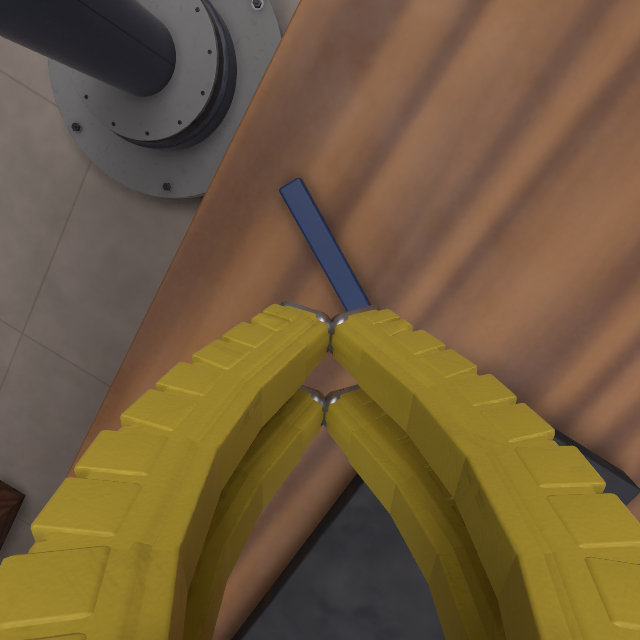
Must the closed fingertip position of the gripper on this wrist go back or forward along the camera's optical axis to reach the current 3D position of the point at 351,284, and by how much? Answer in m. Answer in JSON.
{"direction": "forward", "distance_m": 0.135}

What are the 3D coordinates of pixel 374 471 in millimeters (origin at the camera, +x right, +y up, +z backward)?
(16, -43, -124)

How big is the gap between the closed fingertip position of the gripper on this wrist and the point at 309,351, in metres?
0.027

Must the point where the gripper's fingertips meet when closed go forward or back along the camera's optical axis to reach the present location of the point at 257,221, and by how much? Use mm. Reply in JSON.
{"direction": "forward", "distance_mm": 143}

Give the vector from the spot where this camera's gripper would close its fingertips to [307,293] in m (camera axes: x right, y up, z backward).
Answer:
(-0.011, 0.034, -0.151)

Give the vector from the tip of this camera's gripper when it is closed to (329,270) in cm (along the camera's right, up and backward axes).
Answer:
(0.4, 4.8, -13.5)

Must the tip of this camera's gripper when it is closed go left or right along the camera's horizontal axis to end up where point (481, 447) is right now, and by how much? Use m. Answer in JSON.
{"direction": "right", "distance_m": 0.030}

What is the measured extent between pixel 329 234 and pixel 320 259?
0.017 meters

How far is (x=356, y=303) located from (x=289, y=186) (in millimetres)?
85

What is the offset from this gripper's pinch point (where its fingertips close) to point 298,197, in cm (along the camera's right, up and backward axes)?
(-1.6, 9.2, -12.5)

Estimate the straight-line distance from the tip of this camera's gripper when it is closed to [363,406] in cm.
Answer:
1.8

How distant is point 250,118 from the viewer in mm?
273

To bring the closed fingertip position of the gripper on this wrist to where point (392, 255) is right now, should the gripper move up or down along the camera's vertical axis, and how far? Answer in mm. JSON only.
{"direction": "up", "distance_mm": 58}

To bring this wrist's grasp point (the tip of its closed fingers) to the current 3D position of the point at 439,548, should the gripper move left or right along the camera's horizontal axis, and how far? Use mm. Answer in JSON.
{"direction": "right", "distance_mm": 25}

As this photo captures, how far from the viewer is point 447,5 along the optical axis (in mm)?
244

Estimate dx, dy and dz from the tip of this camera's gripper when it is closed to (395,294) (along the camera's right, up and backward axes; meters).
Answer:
(0.048, 0.033, -0.144)

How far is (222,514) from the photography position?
103mm

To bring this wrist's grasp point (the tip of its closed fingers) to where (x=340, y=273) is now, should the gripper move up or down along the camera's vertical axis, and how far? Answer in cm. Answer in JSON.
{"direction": "up", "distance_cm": 4.6}

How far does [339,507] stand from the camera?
317 millimetres
